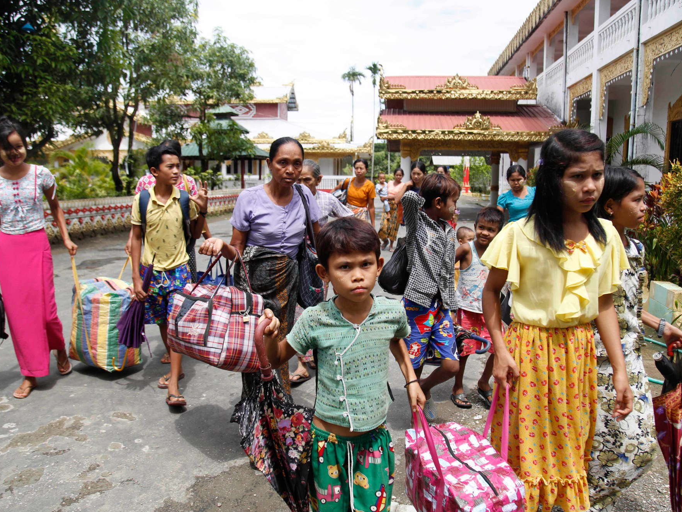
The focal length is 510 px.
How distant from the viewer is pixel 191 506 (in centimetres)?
240

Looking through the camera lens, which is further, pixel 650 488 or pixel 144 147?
pixel 144 147

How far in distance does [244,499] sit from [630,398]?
176 cm

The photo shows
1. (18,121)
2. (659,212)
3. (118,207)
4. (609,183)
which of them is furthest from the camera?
(118,207)

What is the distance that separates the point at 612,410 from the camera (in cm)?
199

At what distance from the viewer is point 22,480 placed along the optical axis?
2.61 m

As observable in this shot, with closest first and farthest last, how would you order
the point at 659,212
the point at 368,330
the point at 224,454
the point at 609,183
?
the point at 368,330
the point at 609,183
the point at 224,454
the point at 659,212

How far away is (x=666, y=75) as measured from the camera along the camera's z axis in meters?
9.56

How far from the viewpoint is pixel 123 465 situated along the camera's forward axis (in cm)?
276

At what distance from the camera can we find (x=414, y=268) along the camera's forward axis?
2.99 metres

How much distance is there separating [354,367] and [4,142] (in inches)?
120

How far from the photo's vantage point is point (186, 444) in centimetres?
297

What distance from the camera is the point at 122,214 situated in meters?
13.6

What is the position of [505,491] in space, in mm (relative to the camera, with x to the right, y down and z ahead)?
(494, 704, 1531)

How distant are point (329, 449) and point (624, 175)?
168 cm

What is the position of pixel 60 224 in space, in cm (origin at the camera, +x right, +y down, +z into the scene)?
(-216, -25, 392)

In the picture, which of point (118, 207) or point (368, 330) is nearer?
point (368, 330)

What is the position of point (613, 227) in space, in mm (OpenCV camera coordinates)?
(1077, -111, 2004)

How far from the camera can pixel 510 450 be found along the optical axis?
1.99m

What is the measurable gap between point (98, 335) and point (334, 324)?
2679 mm

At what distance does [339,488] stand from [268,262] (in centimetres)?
138

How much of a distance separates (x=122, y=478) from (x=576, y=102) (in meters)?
14.3

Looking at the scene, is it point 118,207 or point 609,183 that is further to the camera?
point 118,207
